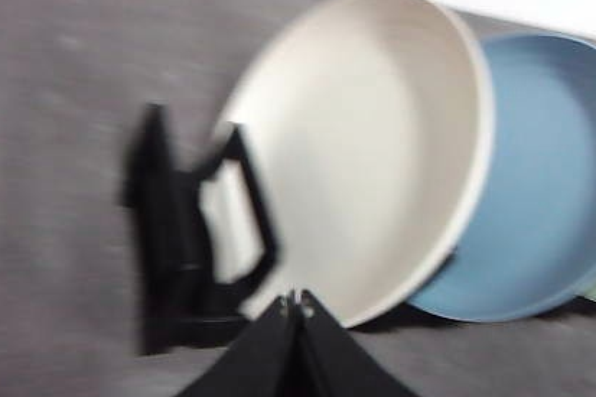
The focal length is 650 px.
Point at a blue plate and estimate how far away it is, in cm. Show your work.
Location: (570, 185)
Opposite edges: (512, 317), (588, 45)
Size in the image = sqrt((588 - 512)^2 + (317 - 45)^2) = 282 px
Actual size: about 17.7 cm
Distance = focal length * actual size / size in the image = 650 * 17.7 / 282 = 40.8 cm
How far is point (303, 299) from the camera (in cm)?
12.5
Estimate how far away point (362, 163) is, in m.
0.393
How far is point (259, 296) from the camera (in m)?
0.394
